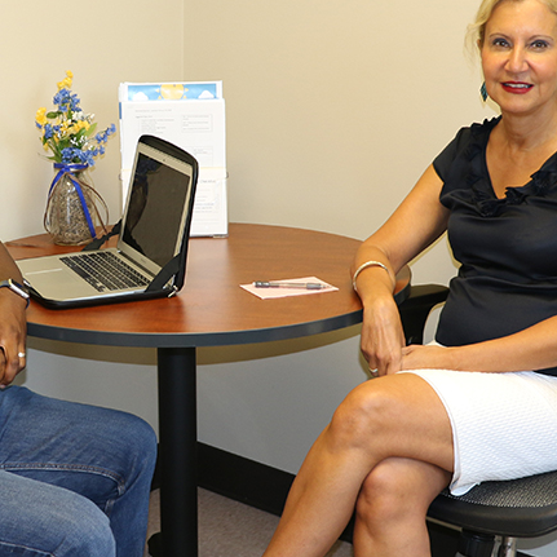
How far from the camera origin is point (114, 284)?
2091mm

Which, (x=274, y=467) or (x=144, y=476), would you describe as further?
(x=274, y=467)

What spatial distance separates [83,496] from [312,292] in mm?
634

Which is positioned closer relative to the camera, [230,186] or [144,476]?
[144,476]

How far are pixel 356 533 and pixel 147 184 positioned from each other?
903 millimetres

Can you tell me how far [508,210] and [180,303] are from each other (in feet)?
2.25

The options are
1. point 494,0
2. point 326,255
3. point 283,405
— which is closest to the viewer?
point 494,0

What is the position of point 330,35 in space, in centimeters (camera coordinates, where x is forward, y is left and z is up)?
(273, -14, 65)

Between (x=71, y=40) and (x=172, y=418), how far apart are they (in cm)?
111

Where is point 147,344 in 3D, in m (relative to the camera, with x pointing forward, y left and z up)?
(1.82, 0.24, -0.12)

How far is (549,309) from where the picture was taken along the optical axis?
2.00 metres

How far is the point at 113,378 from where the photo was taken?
3016mm

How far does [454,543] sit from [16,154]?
5.02 feet

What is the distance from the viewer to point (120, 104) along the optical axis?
251 centimetres

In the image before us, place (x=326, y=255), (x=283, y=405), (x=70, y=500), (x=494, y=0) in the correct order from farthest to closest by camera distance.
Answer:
(x=283, y=405)
(x=326, y=255)
(x=494, y=0)
(x=70, y=500)

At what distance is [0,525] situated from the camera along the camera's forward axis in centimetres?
161

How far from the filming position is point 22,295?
6.50 ft

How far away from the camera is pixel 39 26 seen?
2.64 meters

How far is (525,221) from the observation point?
2.03m

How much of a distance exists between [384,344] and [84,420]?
0.61 m

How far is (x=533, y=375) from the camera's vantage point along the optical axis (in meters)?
1.98

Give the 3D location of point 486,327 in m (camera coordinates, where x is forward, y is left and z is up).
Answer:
(2.05, -0.41, -0.10)

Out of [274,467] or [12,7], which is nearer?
[12,7]
